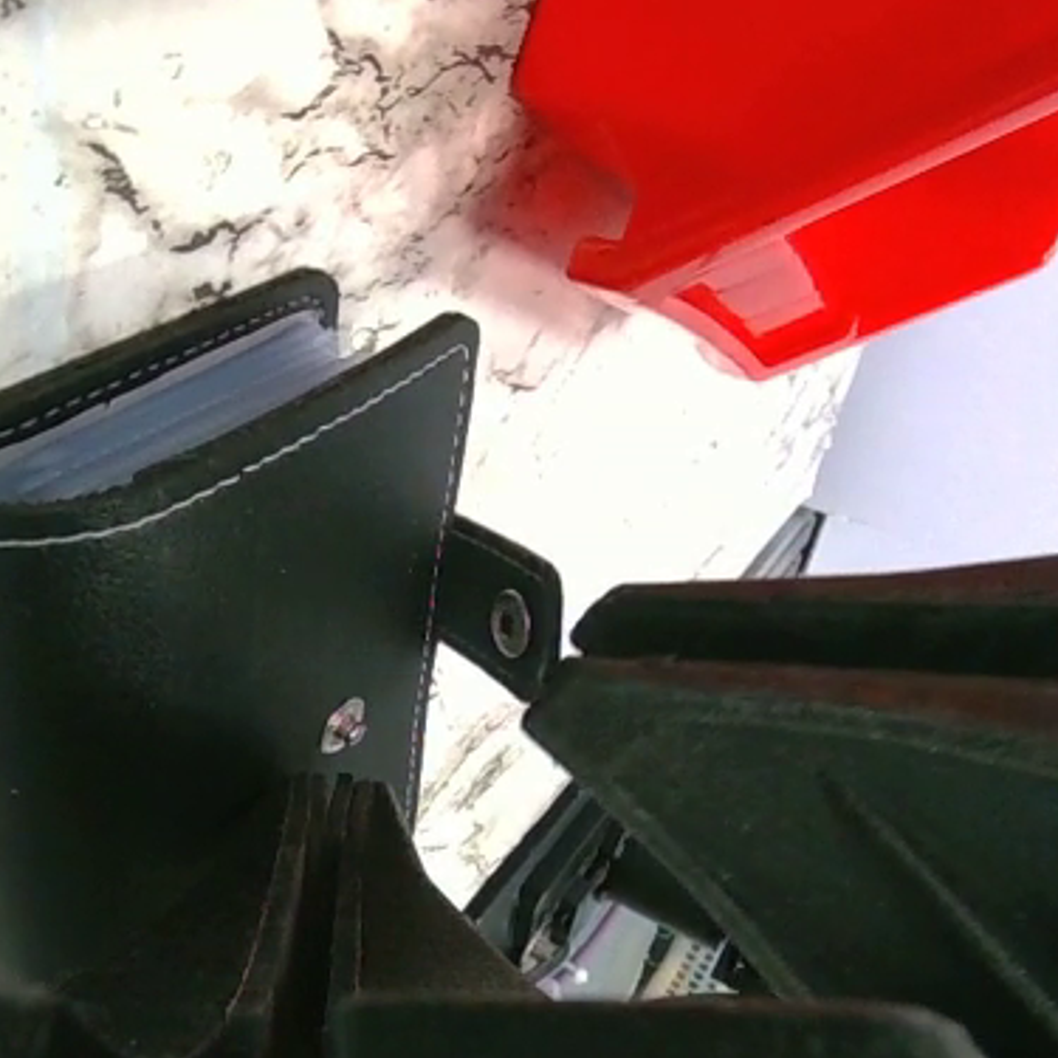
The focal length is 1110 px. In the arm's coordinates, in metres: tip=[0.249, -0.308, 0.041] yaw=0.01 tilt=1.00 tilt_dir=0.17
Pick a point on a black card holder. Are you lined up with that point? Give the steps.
Black card holder: pixel (181, 639)
Going straight down, the gripper lands at: (162, 719)
Gap right in the picture ≈ -0.017 m
Gap up in the picture ≈ 0.039 m
Picture right, in the arm's axes = (cos(yaw), sin(yaw)) = (cos(0.01), sin(0.01)) = (1.000, 0.010)
Picture up, in the arm's axes = (-sin(yaw), cos(yaw)) = (-0.010, 1.000)
Move = gap right · picture right + gap up · picture up = -0.017 · (1.000, 0.010) + 0.039 · (-0.010, 1.000) = (-0.017, 0.039) m
Goal = tip + move = (0.249, -0.308) + (-0.017, 0.039) = (0.232, -0.269) m
Distance to move = √((-0.017)² + 0.039²) = 0.043 m
Lined up (within 0.02 m)? 0.043 ≥ 0.02, so no
